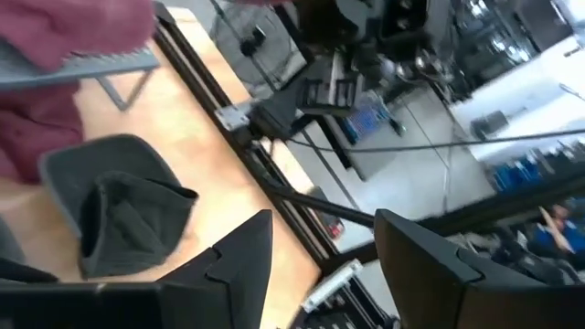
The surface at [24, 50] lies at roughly 31.4 centimeters from the camera.
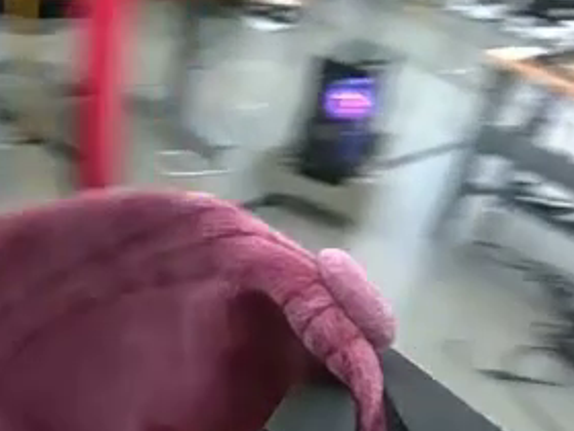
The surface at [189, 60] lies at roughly 322.3 centimeters from the camera.
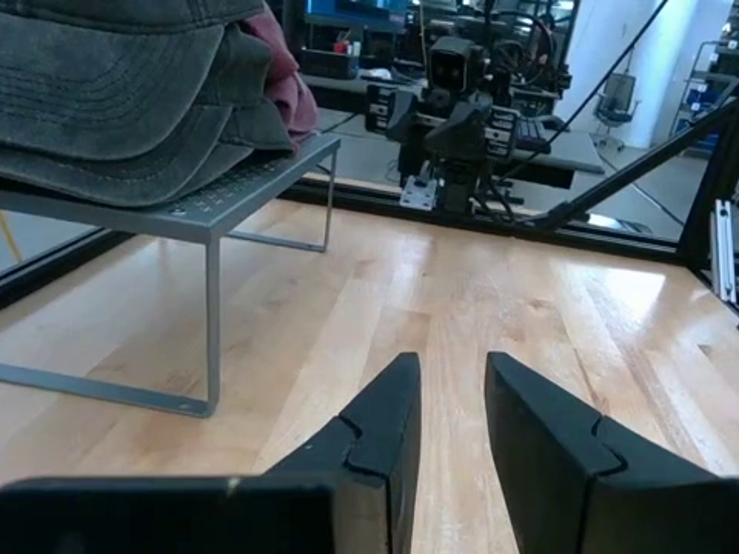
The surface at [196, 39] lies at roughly 29.6 centimeters from the camera.
